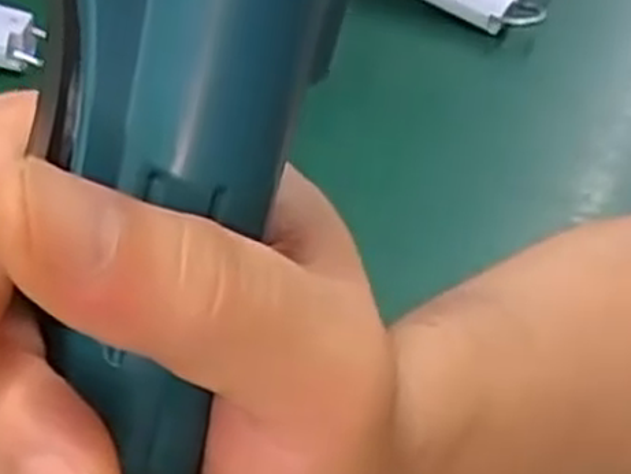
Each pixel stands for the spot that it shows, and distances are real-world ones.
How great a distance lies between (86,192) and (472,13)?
2.020 feet

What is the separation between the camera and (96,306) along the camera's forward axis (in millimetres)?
135

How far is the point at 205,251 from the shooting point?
5.66 inches

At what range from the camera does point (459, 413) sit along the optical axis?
0.236 metres

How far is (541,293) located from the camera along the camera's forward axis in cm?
29.2

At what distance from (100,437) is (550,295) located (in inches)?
6.91

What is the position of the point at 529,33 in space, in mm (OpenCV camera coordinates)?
(147, -139, 698)

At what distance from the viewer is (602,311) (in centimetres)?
29.7

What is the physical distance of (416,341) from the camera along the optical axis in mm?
241

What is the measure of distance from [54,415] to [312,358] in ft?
0.133

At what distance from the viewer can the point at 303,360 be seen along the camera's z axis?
0.504ft

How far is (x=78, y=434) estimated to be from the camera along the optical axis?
0.501 ft

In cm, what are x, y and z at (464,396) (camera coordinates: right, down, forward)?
(3.6, 3.9, 24.0)

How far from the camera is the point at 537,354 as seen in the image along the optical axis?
0.268 meters

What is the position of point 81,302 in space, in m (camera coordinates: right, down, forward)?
(-0.031, 0.009, 0.134)
